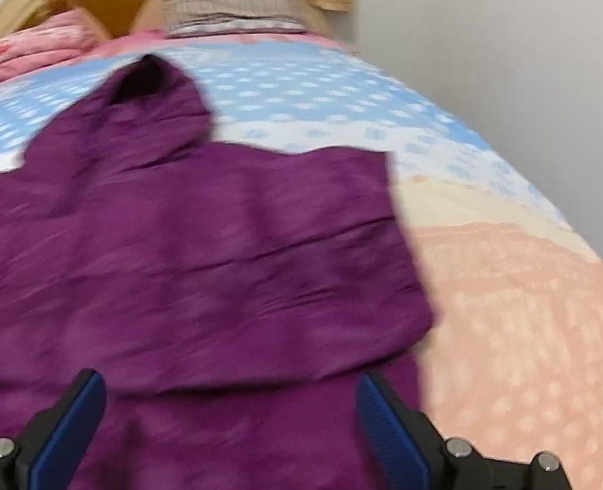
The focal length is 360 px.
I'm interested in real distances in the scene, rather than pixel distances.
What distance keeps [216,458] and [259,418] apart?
2.5 centimetres

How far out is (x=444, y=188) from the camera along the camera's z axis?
330mm

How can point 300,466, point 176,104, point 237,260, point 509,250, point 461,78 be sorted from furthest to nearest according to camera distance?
point 461,78 → point 176,104 → point 509,250 → point 237,260 → point 300,466

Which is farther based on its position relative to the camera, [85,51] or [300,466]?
[85,51]

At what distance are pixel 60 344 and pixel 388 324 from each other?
0.166 metres

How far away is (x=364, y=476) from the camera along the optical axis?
114 mm

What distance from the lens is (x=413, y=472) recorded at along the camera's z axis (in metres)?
0.069

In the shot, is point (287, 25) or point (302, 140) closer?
point (302, 140)

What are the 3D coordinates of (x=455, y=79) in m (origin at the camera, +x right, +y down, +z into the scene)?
(0.795, -0.816, 1.522)

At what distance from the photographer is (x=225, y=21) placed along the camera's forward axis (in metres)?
1.164

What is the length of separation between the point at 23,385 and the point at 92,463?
0.197 ft

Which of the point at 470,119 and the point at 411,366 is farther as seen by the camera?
the point at 470,119

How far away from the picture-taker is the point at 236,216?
0.778 ft

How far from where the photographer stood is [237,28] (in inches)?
45.77

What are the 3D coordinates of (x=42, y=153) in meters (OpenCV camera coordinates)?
(-0.266, -0.106, 0.298)

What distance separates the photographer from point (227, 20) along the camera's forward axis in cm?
116.6

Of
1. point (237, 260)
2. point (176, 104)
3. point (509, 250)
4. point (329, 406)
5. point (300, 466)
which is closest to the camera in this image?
point (300, 466)

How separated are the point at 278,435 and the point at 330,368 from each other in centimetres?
3.8

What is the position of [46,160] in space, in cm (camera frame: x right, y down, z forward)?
(-25.1, -9.4, 28.8)

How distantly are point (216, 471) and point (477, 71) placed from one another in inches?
69.12

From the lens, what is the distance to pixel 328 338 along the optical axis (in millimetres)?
163

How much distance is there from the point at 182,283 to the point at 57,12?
69.13 inches

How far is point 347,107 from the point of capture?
50.0 cm
